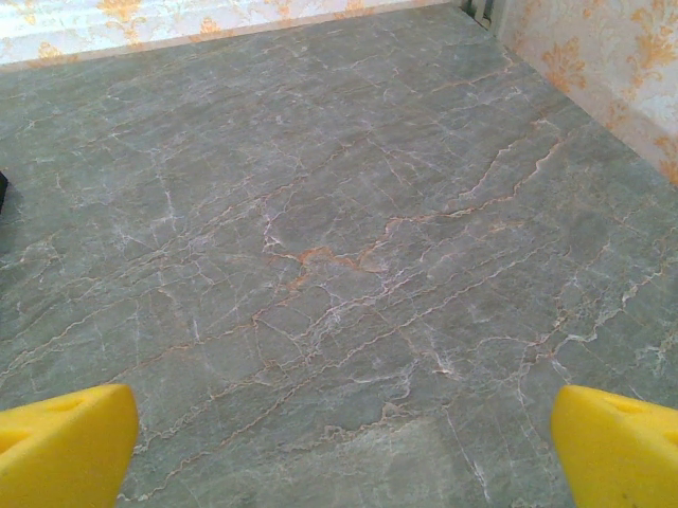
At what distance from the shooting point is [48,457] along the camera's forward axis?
6.7 cm

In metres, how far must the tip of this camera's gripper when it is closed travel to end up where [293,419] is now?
0.070

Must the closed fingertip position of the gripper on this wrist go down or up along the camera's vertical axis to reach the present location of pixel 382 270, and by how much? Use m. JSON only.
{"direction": "up", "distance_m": 0.026}

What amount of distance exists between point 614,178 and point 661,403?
0.131 m

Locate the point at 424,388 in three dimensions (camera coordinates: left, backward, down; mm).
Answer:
(-31, -160, 54)

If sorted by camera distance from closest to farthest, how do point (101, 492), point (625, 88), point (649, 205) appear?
1. point (101, 492)
2. point (649, 205)
3. point (625, 88)

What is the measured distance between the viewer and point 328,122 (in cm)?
27.4

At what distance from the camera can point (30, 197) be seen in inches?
9.28

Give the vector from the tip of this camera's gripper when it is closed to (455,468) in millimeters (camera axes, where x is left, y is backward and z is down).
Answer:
(-38, -49, 41)

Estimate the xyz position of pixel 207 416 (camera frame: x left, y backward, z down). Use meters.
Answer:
(0.051, -0.156, 0.063)

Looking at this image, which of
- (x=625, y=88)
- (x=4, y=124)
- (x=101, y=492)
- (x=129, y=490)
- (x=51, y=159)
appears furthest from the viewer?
(x=625, y=88)

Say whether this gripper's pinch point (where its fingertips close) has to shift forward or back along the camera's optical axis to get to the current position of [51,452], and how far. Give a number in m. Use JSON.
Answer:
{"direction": "back", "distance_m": 0.025}

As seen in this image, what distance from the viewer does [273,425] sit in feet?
0.502

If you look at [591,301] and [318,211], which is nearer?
[591,301]

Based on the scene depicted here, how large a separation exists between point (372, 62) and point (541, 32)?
18.4 cm

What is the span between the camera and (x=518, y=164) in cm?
24.2

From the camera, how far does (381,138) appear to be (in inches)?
10.32

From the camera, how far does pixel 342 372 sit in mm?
166

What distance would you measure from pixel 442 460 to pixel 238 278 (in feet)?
0.379

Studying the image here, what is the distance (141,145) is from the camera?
10.38 inches

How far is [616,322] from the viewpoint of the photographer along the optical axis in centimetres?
17.6

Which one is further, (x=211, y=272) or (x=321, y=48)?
(x=321, y=48)

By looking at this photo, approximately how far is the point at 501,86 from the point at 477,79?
18mm

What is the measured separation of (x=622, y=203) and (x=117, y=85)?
1.152ft

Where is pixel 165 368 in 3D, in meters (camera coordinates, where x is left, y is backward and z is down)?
(0.072, -0.168, 0.048)

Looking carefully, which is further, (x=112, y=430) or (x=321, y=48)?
(x=321, y=48)

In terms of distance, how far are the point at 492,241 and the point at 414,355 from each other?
0.246 ft
